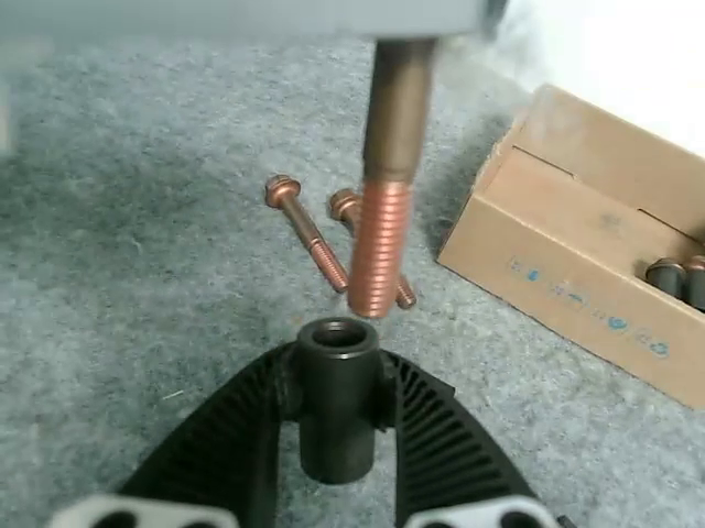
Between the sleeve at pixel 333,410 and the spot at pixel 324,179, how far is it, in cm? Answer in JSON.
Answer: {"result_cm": 20.4}
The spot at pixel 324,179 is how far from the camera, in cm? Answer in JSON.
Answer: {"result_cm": 29.8}
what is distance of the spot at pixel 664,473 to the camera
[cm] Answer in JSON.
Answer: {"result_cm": 22.2}
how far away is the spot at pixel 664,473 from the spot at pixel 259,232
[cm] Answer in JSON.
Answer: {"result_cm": 22.2}
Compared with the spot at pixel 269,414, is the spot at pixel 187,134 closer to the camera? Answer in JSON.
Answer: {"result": false}
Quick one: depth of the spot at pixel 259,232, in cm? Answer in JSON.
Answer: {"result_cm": 25.9}
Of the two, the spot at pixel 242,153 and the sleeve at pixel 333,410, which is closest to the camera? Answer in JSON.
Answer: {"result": "sleeve at pixel 333,410"}
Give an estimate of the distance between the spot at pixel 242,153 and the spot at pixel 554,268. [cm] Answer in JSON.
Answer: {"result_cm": 18.6}
